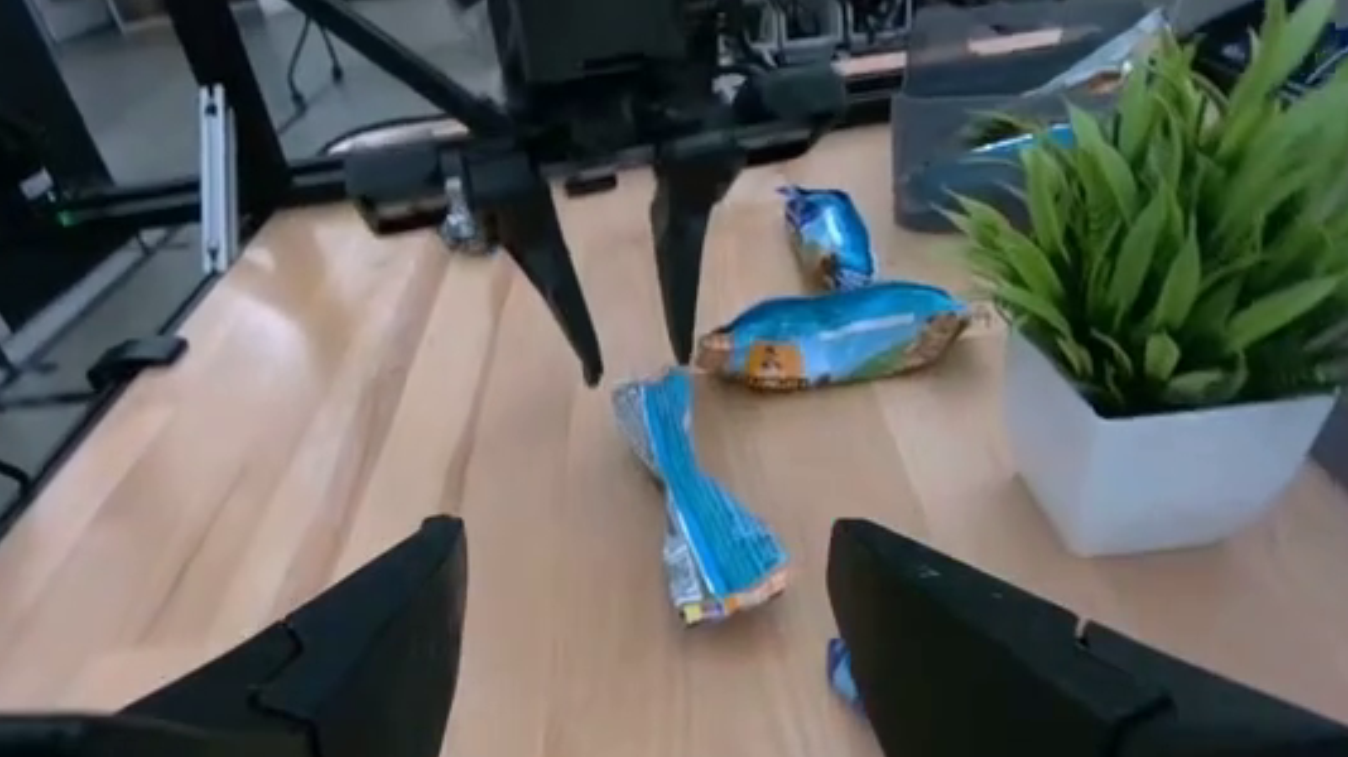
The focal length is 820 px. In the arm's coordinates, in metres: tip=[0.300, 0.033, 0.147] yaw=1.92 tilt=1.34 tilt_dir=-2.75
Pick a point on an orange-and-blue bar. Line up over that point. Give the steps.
Orange-and-blue bar: pixel (834, 334)
Going straight down, the gripper lands: below the picture
Gap right in the picture ~ 0.091 m
Gap up in the picture ~ 0.256 m
Picture right, in the arm's axes = (cos(yaw), sin(yaw)) = (cos(1.92), sin(1.92)) = (-0.342, 0.940)
Picture up, in the arm's axes = (-sin(yaw), cos(yaw)) = (-0.940, -0.342)
Move = gap right * picture right + gap up * picture up = 0.091 * (-0.342, 0.940) + 0.256 * (-0.940, -0.342) = (-0.272, -0.002) m
Target = tip + move = (0.300, 0.033) + (-0.272, -0.002) = (0.028, 0.031) m
Distance to move = sqrt((-0.272)**2 + (-0.002)**2) = 0.272 m
Lined up already (within 0.02 m)? 0.272 >= 0.02, so no
